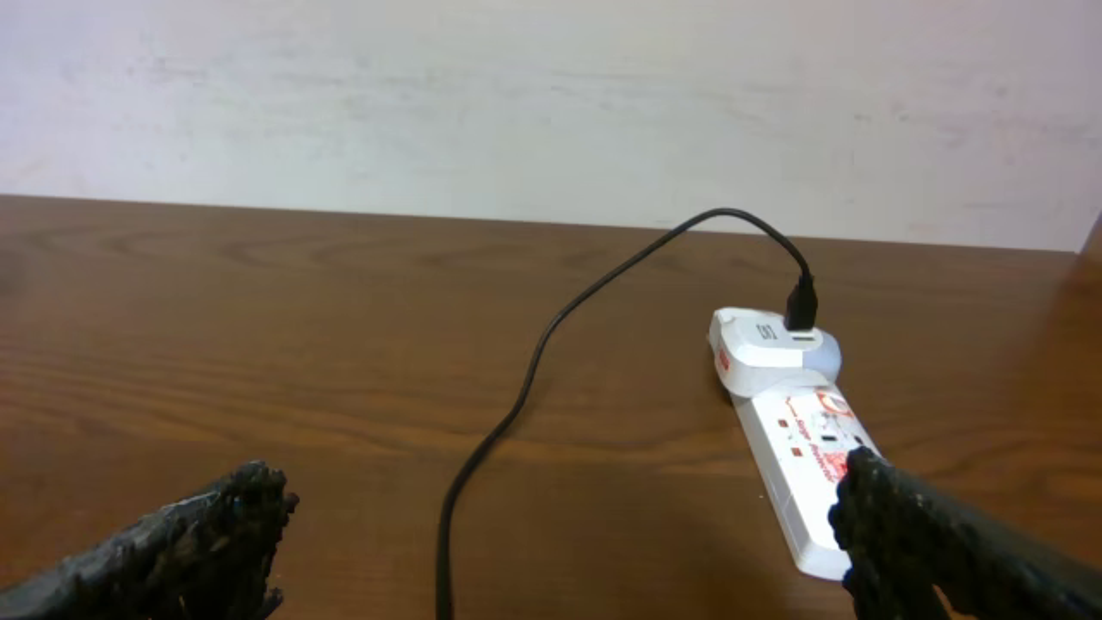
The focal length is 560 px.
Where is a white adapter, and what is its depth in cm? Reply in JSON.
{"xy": [779, 364], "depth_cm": 33.2}
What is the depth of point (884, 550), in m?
0.082
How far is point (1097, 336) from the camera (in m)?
0.466
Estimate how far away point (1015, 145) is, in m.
0.568
